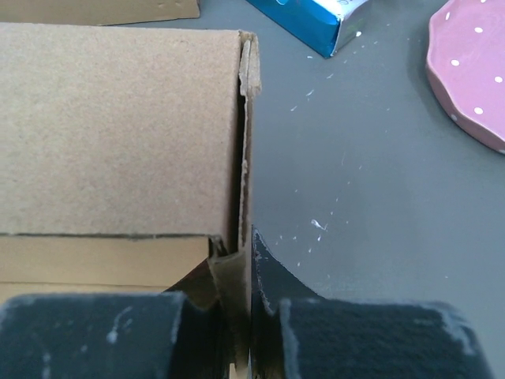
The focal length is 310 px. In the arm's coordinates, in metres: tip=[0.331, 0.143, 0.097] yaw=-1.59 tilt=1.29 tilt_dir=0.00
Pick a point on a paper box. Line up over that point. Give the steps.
Paper box: at (127, 121)
Where the gripper would land: (244, 234)
Gap right in the picture ≈ -0.022 m
Gap up in the picture ≈ 0.002 m
Picture right, in the arm's axes = (cos(yaw), sin(yaw)) = (cos(-1.59), sin(-1.59)) = (-0.019, -1.000)
Picture up, in the arm's axes = (-sin(yaw), cos(yaw)) = (1.000, -0.019)
Move = gap right × picture right + gap up × picture up = -0.022 × (-0.019, -1.000) + 0.002 × (1.000, -0.019) = (0.002, 0.022) m
Target = tip + move = (0.331, 0.143) + (0.002, 0.022) = (0.333, 0.165) m
Length of the move = √(0.002² + 0.022²) = 0.022 m
Lined up before moving (within 0.02 m)? 0.022 ≥ 0.02, so no
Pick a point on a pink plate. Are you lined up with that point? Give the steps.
Pink plate: at (465, 61)
Where the gripper would land: (244, 234)
Gap right in the picture ≈ 0.194 m
Gap up in the picture ≈ 0.178 m
Picture right, in the arm's axes = (cos(yaw), sin(yaw)) = (cos(-1.59), sin(-1.59)) = (-0.019, -1.000)
Picture up, in the arm's axes = (-sin(yaw), cos(yaw)) = (1.000, -0.019)
Move = gap right × picture right + gap up × picture up = 0.194 × (-0.019, -1.000) + 0.178 × (1.000, -0.019) = (0.174, -0.197) m
Target = tip + move = (0.331, 0.143) + (0.174, -0.197) = (0.505, -0.054) m
Length of the move = √(0.174² + (-0.197)²) = 0.263 m
Lined up (within 0.02 m)? 0.263 ≥ 0.02, so no
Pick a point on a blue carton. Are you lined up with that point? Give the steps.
Blue carton: at (325, 24)
Where the gripper would land: (244, 234)
Gap right in the picture ≈ 0.066 m
Gap up in the picture ≈ 0.201 m
Picture right, in the arm's axes = (cos(yaw), sin(yaw)) = (cos(-1.59), sin(-1.59)) = (-0.019, -1.000)
Picture up, in the arm's axes = (-sin(yaw), cos(yaw)) = (1.000, -0.019)
Move = gap right × picture right + gap up × picture up = 0.066 × (-0.019, -1.000) + 0.201 × (1.000, -0.019) = (0.200, -0.070) m
Target = tip + move = (0.331, 0.143) + (0.200, -0.070) = (0.531, 0.073) m
Length of the move = √(0.200² + (-0.070)²) = 0.212 m
Lined up (within 0.02 m)? 0.212 ≥ 0.02, so no
